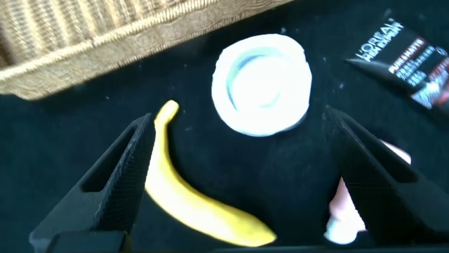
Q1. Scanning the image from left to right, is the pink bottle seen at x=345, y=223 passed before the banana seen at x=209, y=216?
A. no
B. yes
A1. A

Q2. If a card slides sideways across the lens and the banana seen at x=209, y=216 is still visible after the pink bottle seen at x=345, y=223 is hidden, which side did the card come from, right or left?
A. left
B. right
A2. B

